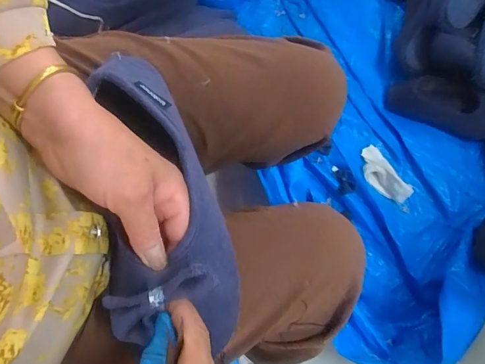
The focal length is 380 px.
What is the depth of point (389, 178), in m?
0.764
